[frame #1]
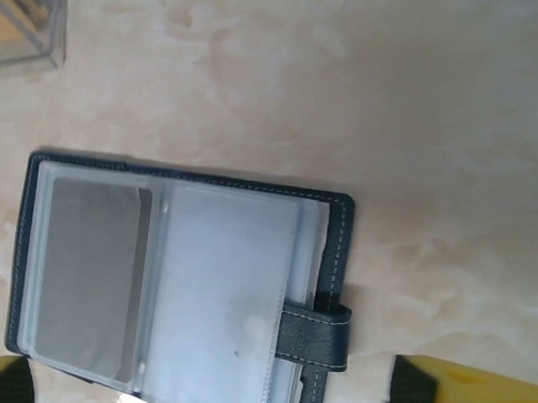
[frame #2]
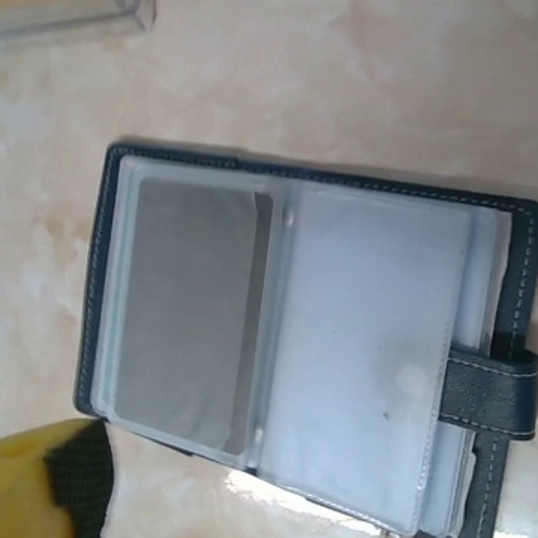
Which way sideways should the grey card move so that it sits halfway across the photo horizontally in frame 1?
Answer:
right
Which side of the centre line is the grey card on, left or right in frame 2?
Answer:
left
